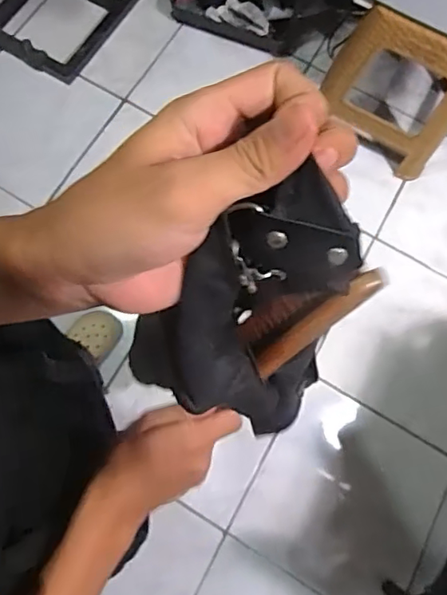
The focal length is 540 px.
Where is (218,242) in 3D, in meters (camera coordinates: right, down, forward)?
(-0.002, -0.024, 0.210)

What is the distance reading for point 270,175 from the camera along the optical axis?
0.623 feet

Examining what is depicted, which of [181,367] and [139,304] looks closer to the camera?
[139,304]

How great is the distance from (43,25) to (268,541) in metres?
1.48

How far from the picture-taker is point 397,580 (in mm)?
1296

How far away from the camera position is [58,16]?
1477 mm

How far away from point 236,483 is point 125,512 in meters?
0.88

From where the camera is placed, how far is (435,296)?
1.38m

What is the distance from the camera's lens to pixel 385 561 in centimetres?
132.6

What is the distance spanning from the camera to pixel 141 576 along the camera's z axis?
1228 mm

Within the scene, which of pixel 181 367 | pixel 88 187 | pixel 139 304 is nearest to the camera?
pixel 88 187

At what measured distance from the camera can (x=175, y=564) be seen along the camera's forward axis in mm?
1250

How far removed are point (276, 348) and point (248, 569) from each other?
3.438 ft

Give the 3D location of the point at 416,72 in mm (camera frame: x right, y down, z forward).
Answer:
(585, -694, 1554)

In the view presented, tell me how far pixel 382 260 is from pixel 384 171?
1.041 feet

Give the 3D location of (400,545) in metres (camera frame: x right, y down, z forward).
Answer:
(0.393, 0.531, 1.332)

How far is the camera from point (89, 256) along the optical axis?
0.19 meters

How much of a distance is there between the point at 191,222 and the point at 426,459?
1357 millimetres

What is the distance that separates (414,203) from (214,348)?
138.6cm

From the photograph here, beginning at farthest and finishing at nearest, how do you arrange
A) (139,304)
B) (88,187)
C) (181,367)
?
(181,367)
(139,304)
(88,187)

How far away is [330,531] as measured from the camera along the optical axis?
1372mm

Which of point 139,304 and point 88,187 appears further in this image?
point 139,304
